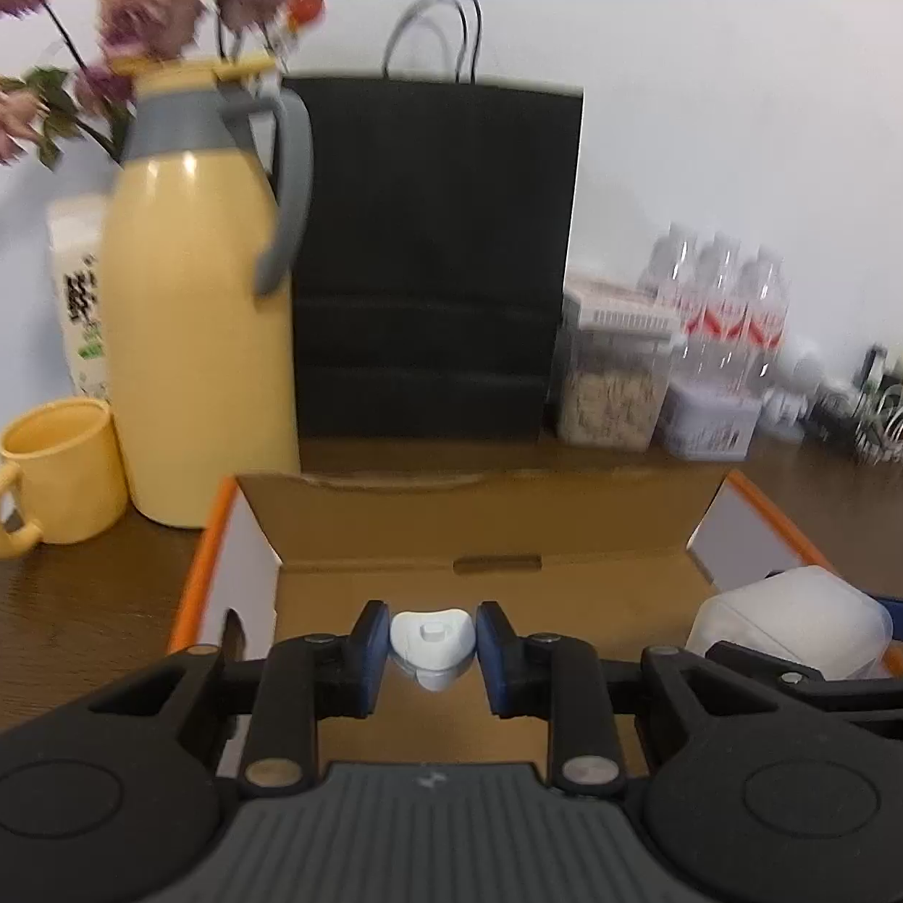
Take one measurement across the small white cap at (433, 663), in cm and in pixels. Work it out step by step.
Actual span ≈ 2.0 cm
Edge pixels: (431, 611), (435, 692)
Span in pixels = √((435 − 431)² + (692 − 611)²) = 81 px
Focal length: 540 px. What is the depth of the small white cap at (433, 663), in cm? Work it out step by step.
Depth = focal length × actual span / span in pixels = 540 × 2.0 / 81 = 13.3 cm
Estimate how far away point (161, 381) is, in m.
0.304
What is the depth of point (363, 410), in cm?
48.2
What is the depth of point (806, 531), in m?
0.409
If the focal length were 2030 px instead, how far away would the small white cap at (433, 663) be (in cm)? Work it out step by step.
Depth = focal length × actual span / span in pixels = 2030 × 2.0 / 81 = 50.1 cm
